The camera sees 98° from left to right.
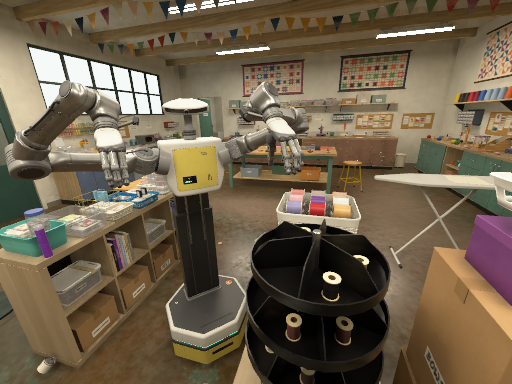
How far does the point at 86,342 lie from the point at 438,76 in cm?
797.7

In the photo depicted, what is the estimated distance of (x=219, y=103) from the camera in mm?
9779

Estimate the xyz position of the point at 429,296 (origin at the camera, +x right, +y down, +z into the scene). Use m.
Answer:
(0.604, 0.364, 0.777)

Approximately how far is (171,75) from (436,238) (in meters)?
7.668

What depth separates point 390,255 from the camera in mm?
2417

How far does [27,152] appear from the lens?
0.678 meters

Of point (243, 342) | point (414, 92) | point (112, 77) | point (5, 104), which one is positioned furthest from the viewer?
point (414, 92)

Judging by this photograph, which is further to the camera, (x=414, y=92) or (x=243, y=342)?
(x=414, y=92)

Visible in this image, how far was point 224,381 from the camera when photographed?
1307 mm

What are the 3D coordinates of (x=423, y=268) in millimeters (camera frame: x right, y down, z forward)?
(1652, 755, 2204)

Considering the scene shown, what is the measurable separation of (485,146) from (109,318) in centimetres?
531.4

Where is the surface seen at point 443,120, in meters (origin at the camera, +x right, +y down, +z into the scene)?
(4.811, -1.834, 5.732)

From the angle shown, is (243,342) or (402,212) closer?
(243,342)

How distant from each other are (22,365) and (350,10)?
5.670m

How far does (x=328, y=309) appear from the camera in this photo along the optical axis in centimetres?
36.2

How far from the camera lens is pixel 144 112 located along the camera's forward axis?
6105 mm

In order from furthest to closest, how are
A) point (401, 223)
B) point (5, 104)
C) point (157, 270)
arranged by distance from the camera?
point (5, 104) → point (401, 223) → point (157, 270)

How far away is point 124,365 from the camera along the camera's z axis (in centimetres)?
140.5

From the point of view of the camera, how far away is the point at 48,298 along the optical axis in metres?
1.216

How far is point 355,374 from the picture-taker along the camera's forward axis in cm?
49.1

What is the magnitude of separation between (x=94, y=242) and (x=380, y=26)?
548.3 cm

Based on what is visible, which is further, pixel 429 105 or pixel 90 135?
pixel 429 105

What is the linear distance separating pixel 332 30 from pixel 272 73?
2.431m
